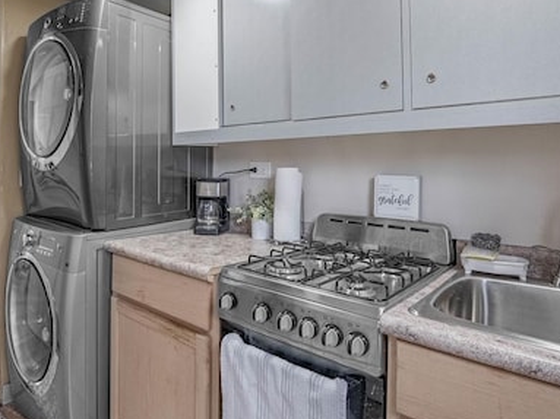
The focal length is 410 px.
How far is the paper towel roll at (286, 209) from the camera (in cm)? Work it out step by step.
Edges: (288, 167), (287, 242)
Actual size ~ 32.8 cm
Size in pixels = sqrt((288 - 287)**2 + (242 - 167)**2) = 75 px
Distance from the camera = focal length * actual size / size in pixels = 410 * 32.8 / 75 = 179.3 cm
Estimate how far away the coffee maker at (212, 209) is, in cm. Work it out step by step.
Edges: (213, 178), (211, 235)
Actual size ~ 27.6 cm
Size in pixels = sqrt((213 - 211)**2 + (235 - 178)**2) = 57 px
Distance from the camera = focal length * actual size / size in pixels = 410 * 27.6 / 57 = 198.5 cm
